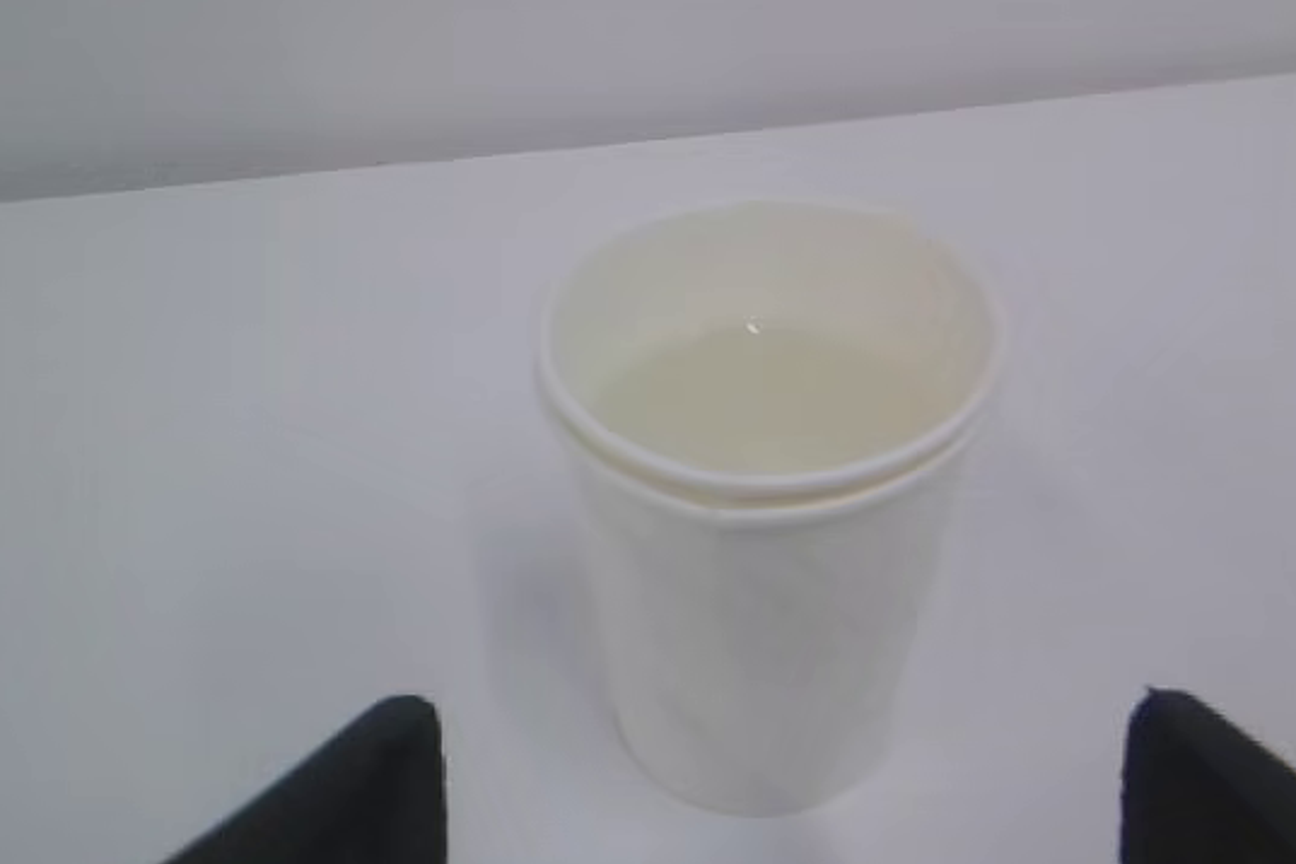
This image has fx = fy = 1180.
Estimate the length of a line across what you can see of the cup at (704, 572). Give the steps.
True size ≈ 9.8 cm
Edge pixels: (647, 770), (812, 207)
Size in pixels = √((812 - 647)² + (770 - 207)²) = 587 px
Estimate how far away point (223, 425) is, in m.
0.281
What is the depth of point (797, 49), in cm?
43.7
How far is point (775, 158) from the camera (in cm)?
40.8
